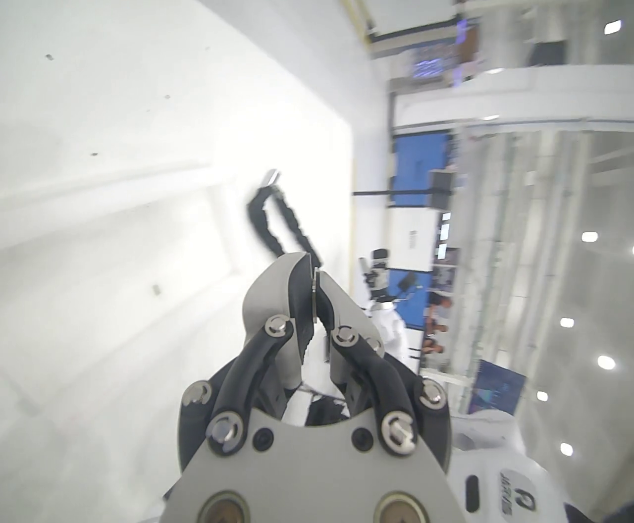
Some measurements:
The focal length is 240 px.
Length of the straight line joining the spot at (x=533, y=383) and the spot at (x=528, y=103)? I need it in millimeters.

4698 mm.

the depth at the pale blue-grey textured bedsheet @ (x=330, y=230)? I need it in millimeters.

Not in the image.

Where in the image can you see the table?

(x=99, y=75)

